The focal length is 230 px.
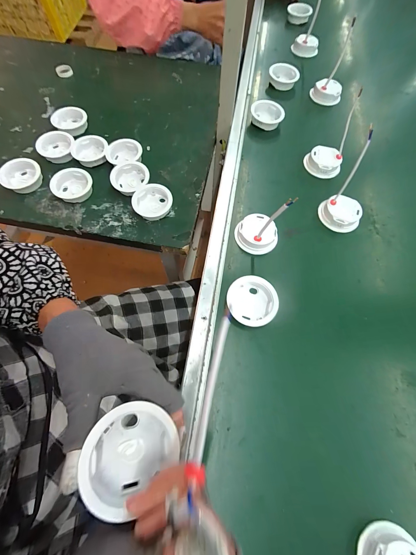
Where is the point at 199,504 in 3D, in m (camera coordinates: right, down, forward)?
(-0.004, 0.122, 0.126)

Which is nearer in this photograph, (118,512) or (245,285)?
(118,512)

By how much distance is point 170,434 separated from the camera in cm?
19.5

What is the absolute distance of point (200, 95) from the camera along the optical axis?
0.628 metres

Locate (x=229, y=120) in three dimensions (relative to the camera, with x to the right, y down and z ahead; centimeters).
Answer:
(4.8, -34.9, 52.1)

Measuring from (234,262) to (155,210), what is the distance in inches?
7.39

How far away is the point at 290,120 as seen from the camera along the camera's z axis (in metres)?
0.586

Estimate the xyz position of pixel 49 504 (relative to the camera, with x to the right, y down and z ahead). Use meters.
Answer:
(-0.183, 0.261, 0.270)

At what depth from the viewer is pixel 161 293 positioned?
541 millimetres

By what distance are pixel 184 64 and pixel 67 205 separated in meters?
0.569

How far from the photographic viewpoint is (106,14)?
0.643 metres

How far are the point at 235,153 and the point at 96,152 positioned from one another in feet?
1.001

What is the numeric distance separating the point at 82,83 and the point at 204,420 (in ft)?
2.811

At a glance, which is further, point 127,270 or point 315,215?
point 127,270

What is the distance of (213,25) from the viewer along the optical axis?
667mm

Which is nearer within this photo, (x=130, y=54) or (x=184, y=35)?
(x=130, y=54)

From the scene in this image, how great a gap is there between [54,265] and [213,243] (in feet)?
0.741

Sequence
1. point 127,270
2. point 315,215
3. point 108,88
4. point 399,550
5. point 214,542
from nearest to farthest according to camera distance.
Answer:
point 214,542, point 399,550, point 315,215, point 108,88, point 127,270

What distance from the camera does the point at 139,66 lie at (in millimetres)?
687

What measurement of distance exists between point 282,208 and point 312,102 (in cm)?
51.1

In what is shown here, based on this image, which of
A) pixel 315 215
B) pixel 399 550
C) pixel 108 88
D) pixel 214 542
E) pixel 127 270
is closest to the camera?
pixel 214 542

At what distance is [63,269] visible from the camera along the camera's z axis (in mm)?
296

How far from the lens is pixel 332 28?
2.132 feet
